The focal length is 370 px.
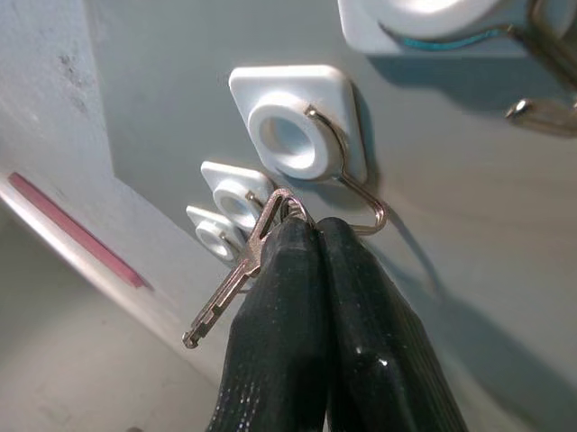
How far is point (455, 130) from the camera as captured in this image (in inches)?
3.29

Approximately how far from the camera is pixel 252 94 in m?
0.111

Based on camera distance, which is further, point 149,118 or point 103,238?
point 103,238

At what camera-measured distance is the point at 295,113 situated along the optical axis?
104mm

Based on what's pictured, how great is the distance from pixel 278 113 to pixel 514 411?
169mm

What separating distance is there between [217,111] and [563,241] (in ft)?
0.375

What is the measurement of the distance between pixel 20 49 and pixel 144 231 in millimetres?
184

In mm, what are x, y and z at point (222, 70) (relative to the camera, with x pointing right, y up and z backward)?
(-21, 46, -118)

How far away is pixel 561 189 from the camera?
0.255ft

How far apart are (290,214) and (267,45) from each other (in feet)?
0.172

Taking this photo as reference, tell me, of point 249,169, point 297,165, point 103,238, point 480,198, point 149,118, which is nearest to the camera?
point 480,198

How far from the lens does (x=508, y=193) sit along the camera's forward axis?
0.087 metres

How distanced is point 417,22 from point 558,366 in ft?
0.406

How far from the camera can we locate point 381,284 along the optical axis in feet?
0.223

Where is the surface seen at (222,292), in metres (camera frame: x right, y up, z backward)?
(-0.023, -0.029, -0.128)

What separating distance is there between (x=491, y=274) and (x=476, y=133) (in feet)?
0.166

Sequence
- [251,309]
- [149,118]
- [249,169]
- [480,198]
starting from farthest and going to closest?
[149,118], [249,169], [480,198], [251,309]

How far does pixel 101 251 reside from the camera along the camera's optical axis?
680 millimetres

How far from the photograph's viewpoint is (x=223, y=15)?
101 mm

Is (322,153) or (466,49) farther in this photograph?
(322,153)

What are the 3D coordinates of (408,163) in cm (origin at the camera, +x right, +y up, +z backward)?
(3.3, 1.3, -9.9)

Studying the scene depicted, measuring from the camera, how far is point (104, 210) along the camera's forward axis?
0.424 metres

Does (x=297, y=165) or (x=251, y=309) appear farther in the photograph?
(x=297, y=165)
